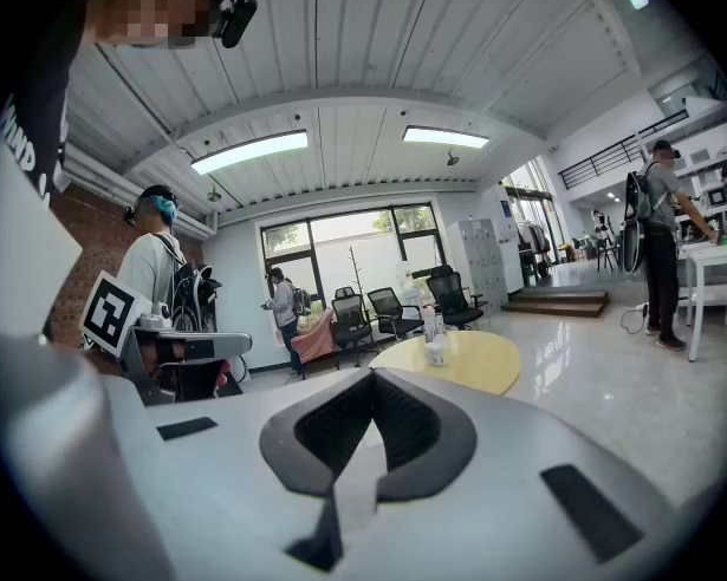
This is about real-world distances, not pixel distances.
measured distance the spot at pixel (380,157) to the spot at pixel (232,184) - 2.26 metres
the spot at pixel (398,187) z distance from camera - 3.08 metres
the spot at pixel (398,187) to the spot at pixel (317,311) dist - 2.84 metres
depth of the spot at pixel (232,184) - 2.06 metres
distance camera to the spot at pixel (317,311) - 3.28 metres
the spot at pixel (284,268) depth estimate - 3.24 metres
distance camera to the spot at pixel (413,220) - 3.57 metres
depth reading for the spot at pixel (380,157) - 2.29 metres
